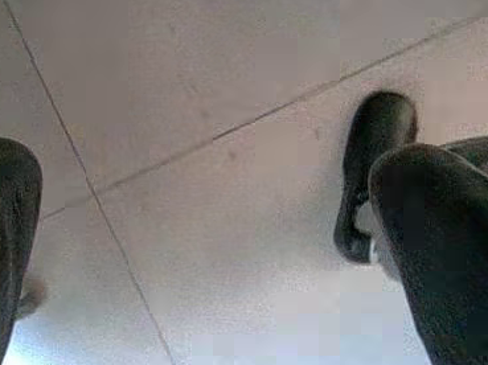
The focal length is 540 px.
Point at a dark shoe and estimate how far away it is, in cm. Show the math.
Position in the image: (384, 127)
Opposite edges: (339, 249), (397, 94)
Span in pixels = sqrt((397 - 339)^2 + (249 - 94)^2) = 165 px
Actual span: about 18.5 cm
Distance from the camera = focal length * actual span / span in pixels = 540 * 18.5 / 165 = 60.5 cm
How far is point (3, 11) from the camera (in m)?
0.672
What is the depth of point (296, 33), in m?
0.607
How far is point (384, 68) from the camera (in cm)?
59.5
